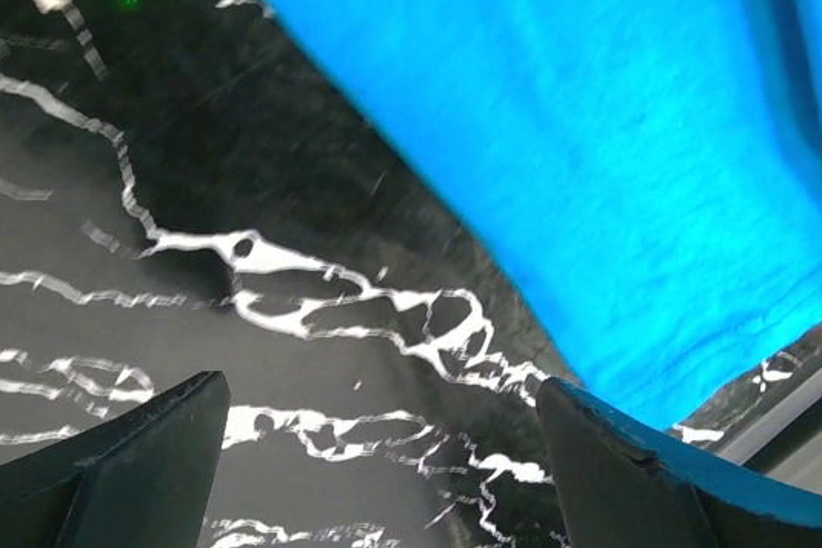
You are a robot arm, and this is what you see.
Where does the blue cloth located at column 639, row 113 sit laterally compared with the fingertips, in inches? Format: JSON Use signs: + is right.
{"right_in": 2.5}
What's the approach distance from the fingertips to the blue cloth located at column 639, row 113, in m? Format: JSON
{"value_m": 0.055}
